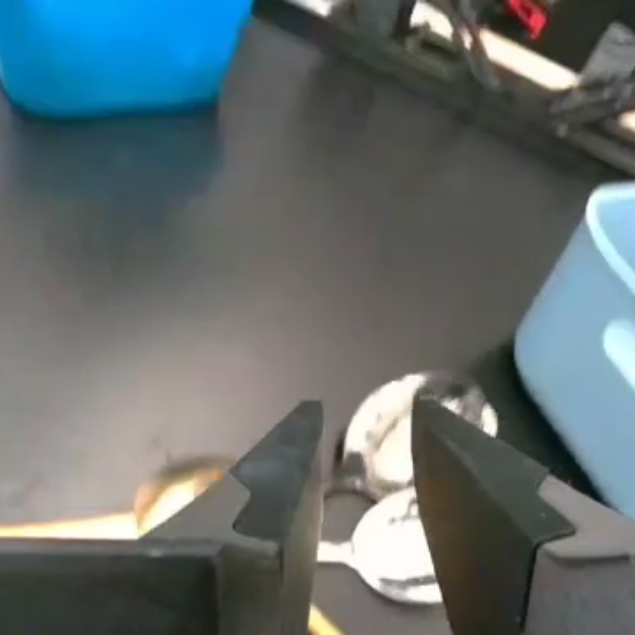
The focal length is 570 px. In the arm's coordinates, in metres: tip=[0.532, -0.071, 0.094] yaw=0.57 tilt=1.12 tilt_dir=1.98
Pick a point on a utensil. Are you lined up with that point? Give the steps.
Utensil: pixel (374, 455)
Going straight down, the gripper lands at: (255, 573)
Gap right in the image ≈ 0.039 m
Gap up in the image ≈ 0.043 m
Image right, in the arm's axes = (cos(yaw), sin(yaw)) = (cos(0.57), sin(0.57)) = (0.842, 0.540)
Image up, in the arm's axes = (-sin(yaw), cos(yaw)) = (-0.540, 0.842)
Move = gap right × image right + gap up × image up = 0.039 × (0.842, 0.540) + 0.043 × (-0.540, 0.842) = (0.010, 0.057) m
Target = tip + move = (0.532, -0.071) + (0.010, 0.057) = (0.542, -0.014) m
Distance to move = √(0.010² + 0.057²) = 0.058 m
Lined up (within 0.02 m)? 0.058 ≥ 0.02, so no
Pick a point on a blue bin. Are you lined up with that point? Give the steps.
Blue bin: pixel (89, 55)
Going straight down, the gripper lands at: (255, 573)
Gap right in the image ≈ -0.101 m
Gap up in the image ≈ 0.202 m
Image right, in the arm's axes = (cos(yaw), sin(yaw)) = (cos(0.57), sin(0.57)) = (0.842, 0.540)
Image up, in the arm's axes = (-sin(yaw), cos(yaw)) = (-0.540, 0.842)
Move = gap right × image right + gap up × image up = -0.101 × (0.842, 0.540) + 0.202 × (-0.540, 0.842) = (-0.194, 0.116) m
Target = tip + move = (0.532, -0.071) + (-0.194, 0.116) = (0.338, 0.045) m
Distance to move = √((-0.194)² + 0.116²) = 0.226 m
Lined up (within 0.02 m)? 0.226 ≥ 0.02, so no
